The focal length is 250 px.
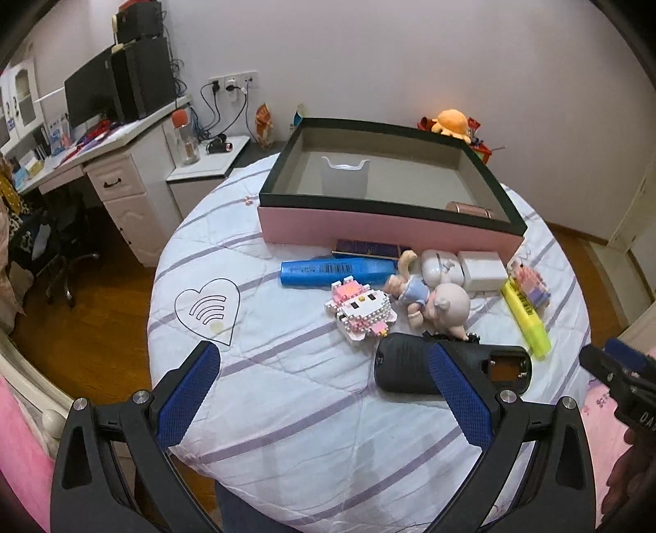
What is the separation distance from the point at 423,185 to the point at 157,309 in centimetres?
36.9

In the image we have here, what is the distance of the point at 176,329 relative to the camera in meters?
0.19

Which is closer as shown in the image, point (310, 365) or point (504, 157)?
point (310, 365)

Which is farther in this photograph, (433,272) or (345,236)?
(345,236)

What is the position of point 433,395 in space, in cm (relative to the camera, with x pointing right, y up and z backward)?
(8.4, -9.4, -16.0)

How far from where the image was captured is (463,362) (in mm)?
83

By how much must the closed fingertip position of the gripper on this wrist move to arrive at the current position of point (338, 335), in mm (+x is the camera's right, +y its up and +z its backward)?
(14, -17, -64)

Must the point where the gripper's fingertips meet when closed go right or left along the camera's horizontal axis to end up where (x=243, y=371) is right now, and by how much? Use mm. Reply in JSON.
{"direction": "left", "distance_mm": 59}

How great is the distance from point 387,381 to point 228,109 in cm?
131.7

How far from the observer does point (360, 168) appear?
9.99 inches

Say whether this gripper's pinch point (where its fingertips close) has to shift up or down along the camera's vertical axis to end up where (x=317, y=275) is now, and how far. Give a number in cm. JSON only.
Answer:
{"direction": "up", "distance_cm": 3.0}

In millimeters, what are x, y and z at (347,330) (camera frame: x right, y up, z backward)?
(18, -44, -180)

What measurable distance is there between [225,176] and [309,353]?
0.93 meters

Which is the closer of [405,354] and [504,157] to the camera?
[405,354]

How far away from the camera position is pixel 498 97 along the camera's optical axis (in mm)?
821

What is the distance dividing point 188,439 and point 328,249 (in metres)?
0.22

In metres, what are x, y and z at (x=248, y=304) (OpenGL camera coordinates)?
(-0.063, -0.030, -0.210)

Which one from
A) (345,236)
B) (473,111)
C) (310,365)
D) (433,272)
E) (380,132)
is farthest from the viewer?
(473,111)

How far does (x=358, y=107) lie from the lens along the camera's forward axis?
1.01 m

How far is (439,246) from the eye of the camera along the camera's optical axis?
23.7cm

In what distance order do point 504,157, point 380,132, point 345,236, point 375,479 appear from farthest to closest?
1. point 504,157
2. point 380,132
3. point 345,236
4. point 375,479

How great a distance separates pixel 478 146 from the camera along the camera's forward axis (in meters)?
0.91

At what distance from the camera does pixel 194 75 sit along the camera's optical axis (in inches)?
33.32

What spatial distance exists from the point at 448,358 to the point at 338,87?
3.987 feet

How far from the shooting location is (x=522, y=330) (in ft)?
0.61

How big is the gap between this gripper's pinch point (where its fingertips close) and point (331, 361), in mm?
61

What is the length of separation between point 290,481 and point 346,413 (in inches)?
2.50
